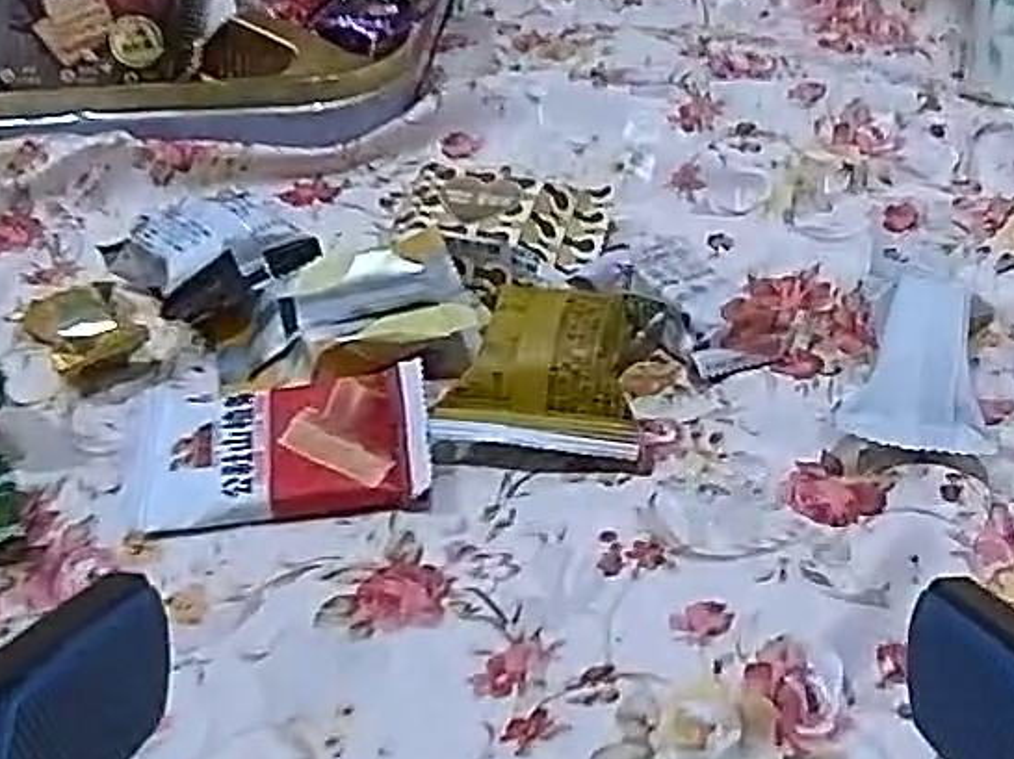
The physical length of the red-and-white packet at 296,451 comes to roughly 7.9 centimetres.
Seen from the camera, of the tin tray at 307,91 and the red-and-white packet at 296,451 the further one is the tin tray.
